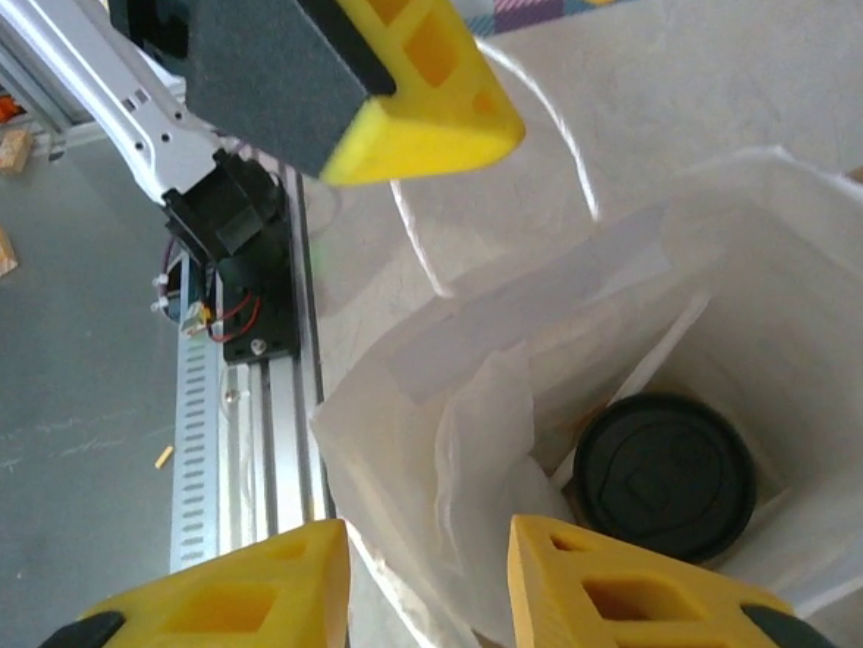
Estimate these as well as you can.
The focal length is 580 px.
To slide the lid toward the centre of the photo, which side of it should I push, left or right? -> right
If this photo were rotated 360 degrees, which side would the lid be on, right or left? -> right
